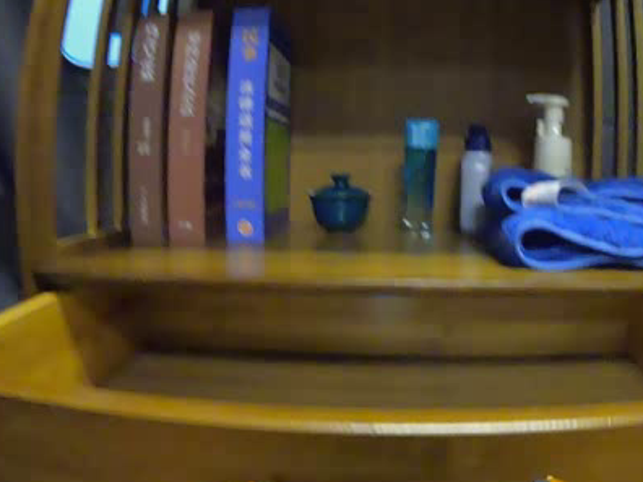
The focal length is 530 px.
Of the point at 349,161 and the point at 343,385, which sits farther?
the point at 349,161

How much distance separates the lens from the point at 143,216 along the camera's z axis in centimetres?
51.6

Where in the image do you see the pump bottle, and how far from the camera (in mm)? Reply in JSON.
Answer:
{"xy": [552, 135], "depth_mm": 553}

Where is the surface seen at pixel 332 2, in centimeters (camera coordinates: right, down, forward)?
(0.2, -36.8, 65.0)

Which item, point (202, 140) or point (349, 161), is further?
point (349, 161)

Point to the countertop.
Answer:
(395, 268)

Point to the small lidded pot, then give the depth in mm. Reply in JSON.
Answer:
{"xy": [340, 203], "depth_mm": 571}

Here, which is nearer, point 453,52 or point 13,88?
point 453,52

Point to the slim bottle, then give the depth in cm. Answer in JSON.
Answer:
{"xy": [421, 176], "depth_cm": 57.9}

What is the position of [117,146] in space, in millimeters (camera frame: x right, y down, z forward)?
(-205, -108, 497)

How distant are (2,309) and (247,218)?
90.4cm

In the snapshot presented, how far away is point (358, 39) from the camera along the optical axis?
0.65 m

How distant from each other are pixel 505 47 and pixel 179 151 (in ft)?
1.44

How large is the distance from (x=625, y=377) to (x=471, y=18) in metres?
0.54

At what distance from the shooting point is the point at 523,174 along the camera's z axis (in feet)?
1.40

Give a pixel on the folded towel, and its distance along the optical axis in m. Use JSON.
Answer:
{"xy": [598, 224], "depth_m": 0.354}

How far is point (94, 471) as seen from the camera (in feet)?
0.54

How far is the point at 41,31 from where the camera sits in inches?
13.51

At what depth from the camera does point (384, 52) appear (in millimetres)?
651

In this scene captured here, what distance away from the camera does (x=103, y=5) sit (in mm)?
454

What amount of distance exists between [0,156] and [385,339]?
1037 millimetres

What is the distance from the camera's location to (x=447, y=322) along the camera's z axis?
0.44m
